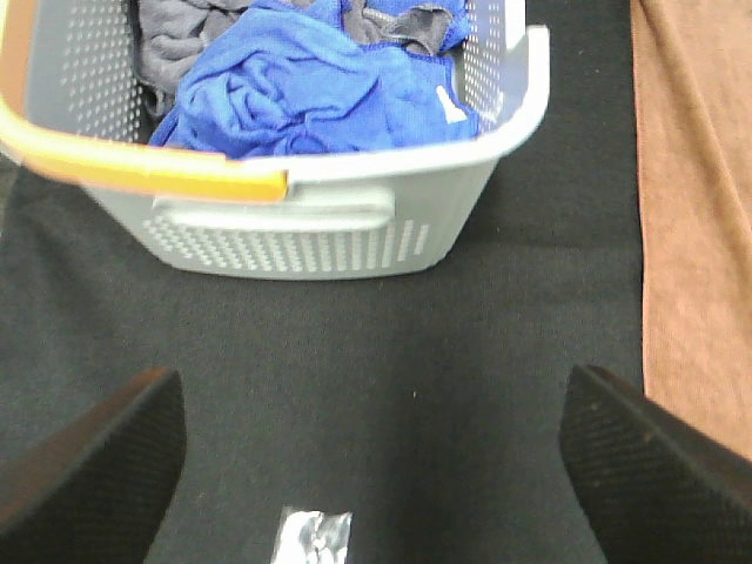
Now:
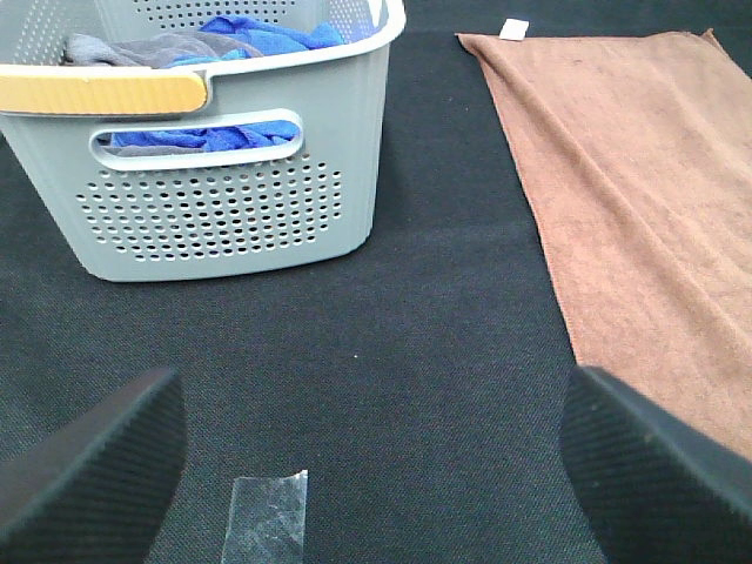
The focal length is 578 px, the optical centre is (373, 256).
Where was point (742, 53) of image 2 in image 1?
out of view
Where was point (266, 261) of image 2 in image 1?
[336, 275]
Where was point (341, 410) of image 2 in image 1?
[391, 455]
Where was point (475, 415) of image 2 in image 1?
[523, 486]
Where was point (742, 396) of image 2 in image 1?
out of view
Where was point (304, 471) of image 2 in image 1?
[348, 515]
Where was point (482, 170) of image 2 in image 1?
[596, 170]
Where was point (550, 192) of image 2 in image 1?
[670, 214]
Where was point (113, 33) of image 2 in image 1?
out of view
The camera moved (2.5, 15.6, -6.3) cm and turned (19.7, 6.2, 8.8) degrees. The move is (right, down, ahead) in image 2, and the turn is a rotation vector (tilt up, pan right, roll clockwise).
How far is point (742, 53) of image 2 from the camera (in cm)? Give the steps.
In image 1: out of view, so can't triangulate
Depth by eye ≈ 70.3 cm
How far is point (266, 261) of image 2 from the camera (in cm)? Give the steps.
In image 1: (336, 275)
Lens distortion: small
Without the rotation = (336, 275) rotated by (-19.7, -6.2, -8.8) degrees = (287, 497)
Disparity in y = 497 - 261 = 236 px
Pixels from centre = 497 - 256 = 241 px
Depth = (focal length · move down - pixels from centre · move ahead) / disparity = (578 · 15.6 - 241 · (-6.3)) / 236 = (9016.8 - (-1518.3)) / 236 = 10535.1 / 236 = 44.6 cm
